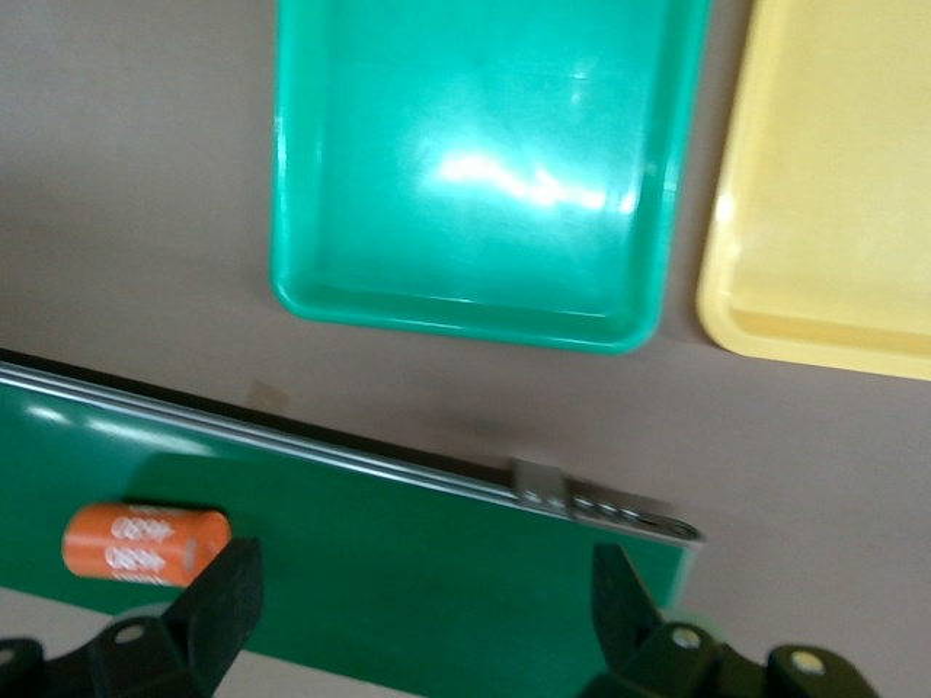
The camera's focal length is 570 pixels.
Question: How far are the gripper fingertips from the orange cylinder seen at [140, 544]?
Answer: About 0.256 meters

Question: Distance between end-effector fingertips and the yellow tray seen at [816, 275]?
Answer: About 0.324 meters

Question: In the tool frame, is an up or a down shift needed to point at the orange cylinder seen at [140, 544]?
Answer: Down

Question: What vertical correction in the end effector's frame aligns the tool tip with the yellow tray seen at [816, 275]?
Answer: Up by 0.085 meters

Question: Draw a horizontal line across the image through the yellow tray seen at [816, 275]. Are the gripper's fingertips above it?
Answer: No

